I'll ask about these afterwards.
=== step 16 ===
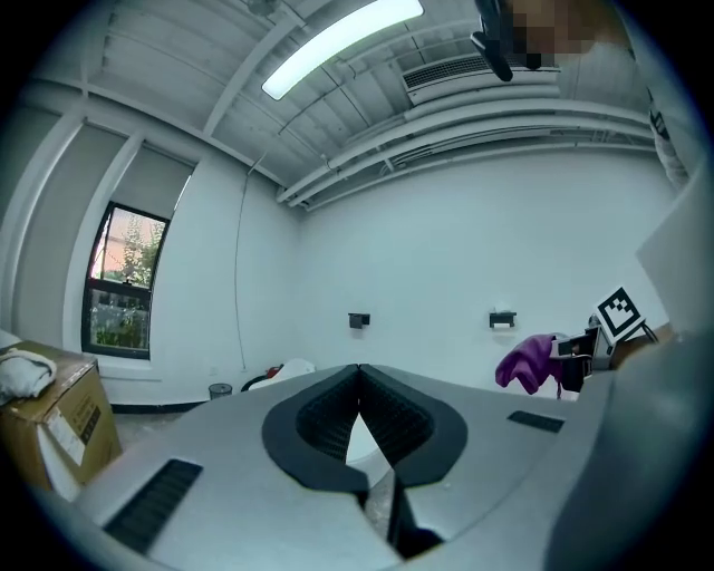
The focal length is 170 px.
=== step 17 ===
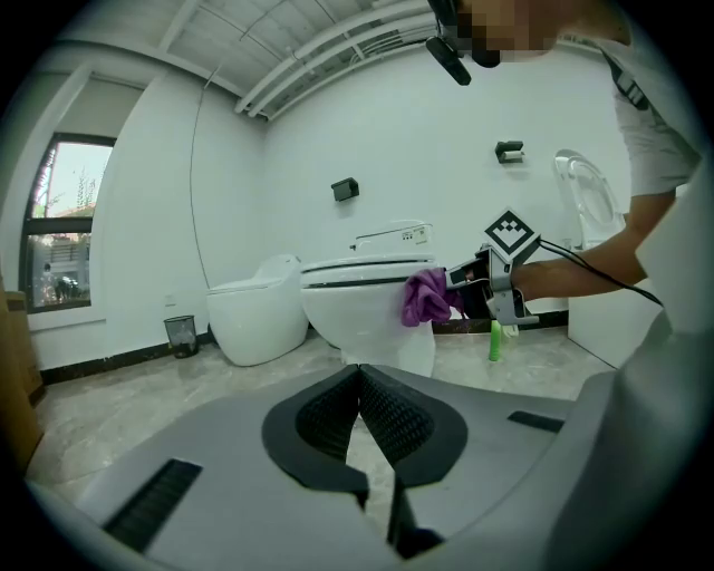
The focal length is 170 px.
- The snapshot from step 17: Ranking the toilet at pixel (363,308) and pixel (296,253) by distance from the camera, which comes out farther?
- Pixel (296,253) is further.
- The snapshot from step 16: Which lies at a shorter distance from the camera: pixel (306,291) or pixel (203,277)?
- It's pixel (203,277).
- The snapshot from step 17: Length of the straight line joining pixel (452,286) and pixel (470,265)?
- That's roughly 0.04 m.
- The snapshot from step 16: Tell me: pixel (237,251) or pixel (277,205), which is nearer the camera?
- It's pixel (237,251).
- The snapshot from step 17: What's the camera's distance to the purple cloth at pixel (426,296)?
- Around 0.27 m.
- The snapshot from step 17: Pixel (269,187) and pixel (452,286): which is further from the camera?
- Probably pixel (269,187).
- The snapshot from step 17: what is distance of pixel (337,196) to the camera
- About 1.15 m.
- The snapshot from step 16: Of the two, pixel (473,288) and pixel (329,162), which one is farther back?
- That's pixel (329,162).
